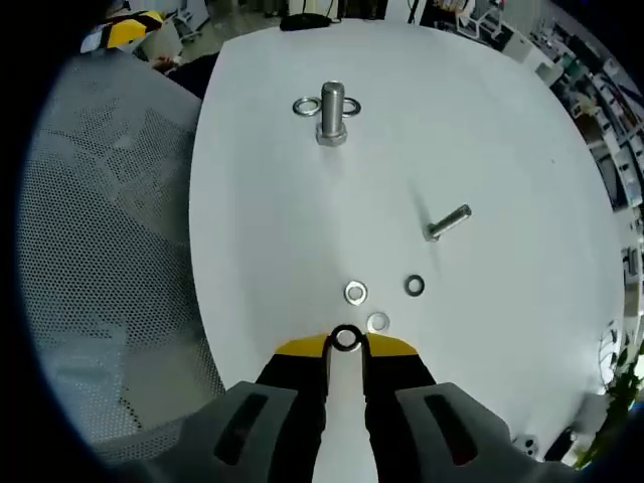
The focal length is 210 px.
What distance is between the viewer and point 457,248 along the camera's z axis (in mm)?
186

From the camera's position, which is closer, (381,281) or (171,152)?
(381,281)

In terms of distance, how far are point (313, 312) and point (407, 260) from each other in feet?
0.304

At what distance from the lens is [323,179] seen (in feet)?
0.640

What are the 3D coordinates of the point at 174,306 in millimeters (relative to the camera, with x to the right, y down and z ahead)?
(-171, 69, 168)

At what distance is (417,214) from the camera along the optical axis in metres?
0.191

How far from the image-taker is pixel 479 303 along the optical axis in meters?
0.175

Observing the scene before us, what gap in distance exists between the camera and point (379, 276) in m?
0.178

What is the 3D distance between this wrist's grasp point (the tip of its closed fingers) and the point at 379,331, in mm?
51

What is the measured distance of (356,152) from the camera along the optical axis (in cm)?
20.3

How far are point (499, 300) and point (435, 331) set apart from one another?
0.293ft

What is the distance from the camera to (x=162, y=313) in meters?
0.157

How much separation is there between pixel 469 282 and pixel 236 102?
1.160ft

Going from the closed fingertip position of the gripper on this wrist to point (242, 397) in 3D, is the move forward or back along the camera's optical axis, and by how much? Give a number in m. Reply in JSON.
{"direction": "back", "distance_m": 0.080}

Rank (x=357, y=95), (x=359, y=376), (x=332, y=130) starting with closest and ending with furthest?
(x=359, y=376) → (x=332, y=130) → (x=357, y=95)

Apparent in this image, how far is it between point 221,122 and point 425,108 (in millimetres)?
266

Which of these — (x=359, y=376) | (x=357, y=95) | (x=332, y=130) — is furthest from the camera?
(x=357, y=95)

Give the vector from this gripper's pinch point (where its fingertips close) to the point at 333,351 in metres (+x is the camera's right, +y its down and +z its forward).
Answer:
(-0.015, 0.038, 0.035)

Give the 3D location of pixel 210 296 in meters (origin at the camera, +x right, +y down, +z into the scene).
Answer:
(-0.117, 0.051, 0.167)

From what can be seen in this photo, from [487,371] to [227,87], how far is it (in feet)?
1.676

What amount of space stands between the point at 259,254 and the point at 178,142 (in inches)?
8.44

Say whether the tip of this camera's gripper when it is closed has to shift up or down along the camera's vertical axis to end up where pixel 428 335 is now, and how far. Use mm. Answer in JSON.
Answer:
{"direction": "down", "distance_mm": 30}

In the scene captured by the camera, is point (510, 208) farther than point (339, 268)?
Yes

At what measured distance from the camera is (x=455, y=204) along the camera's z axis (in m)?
0.196

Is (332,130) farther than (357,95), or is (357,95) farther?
(357,95)

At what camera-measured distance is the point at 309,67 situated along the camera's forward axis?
238 mm

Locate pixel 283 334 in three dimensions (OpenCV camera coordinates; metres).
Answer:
(-0.046, 0.079, 0.164)
